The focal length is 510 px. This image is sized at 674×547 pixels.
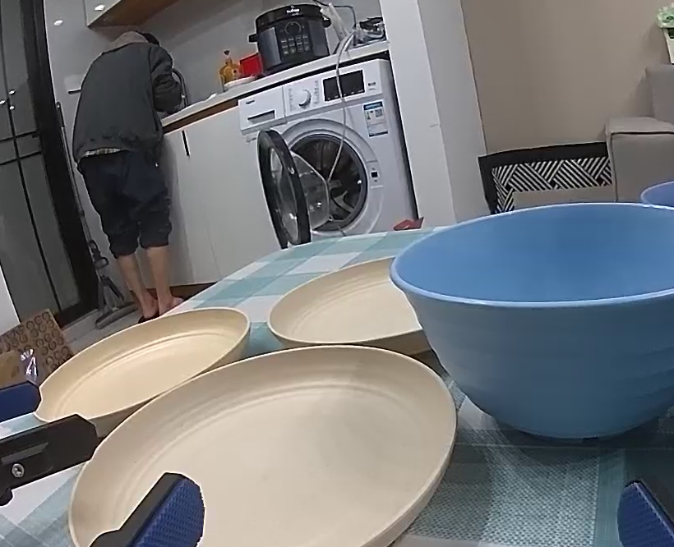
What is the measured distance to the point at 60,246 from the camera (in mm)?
2447

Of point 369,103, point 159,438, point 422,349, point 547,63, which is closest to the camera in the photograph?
point 159,438

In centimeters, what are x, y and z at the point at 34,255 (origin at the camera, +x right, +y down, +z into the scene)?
(-159.9, -14.7, 231.0)

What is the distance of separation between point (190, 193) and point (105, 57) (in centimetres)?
80.5

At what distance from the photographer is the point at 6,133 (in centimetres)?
213.9

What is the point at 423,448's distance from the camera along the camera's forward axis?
0.708ft

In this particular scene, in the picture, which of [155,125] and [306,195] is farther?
[155,125]

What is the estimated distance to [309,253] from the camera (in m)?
0.738

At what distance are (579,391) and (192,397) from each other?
232 mm

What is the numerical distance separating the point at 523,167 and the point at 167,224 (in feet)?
5.104

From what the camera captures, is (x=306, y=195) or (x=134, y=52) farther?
(x=134, y=52)

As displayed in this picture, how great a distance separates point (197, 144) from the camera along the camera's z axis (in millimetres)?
2139

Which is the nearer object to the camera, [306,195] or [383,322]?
[383,322]

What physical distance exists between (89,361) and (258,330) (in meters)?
0.171

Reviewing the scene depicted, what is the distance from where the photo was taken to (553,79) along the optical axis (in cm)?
177.4

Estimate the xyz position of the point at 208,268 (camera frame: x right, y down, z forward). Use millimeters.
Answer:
(-618, -35, 2375)

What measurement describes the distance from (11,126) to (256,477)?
270.6cm

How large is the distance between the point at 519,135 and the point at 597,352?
1988mm

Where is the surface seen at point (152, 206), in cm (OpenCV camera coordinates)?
(-83.5, -31.6, 216.3)

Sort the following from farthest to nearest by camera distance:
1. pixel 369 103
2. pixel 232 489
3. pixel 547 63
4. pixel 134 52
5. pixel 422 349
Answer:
pixel 134 52
pixel 547 63
pixel 369 103
pixel 422 349
pixel 232 489

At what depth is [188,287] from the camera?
2.491m

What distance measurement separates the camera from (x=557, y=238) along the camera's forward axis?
0.931ft

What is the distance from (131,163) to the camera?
2059 mm
